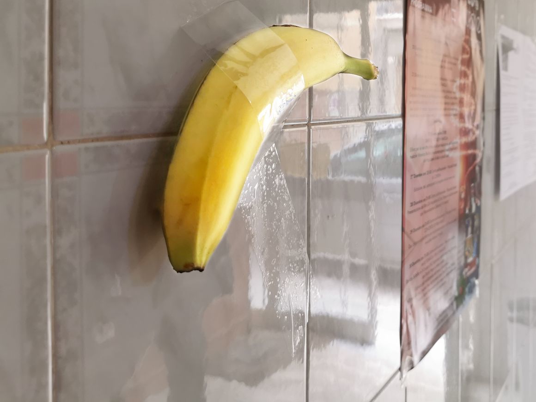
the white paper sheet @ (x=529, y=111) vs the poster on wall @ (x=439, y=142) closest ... poster on wall
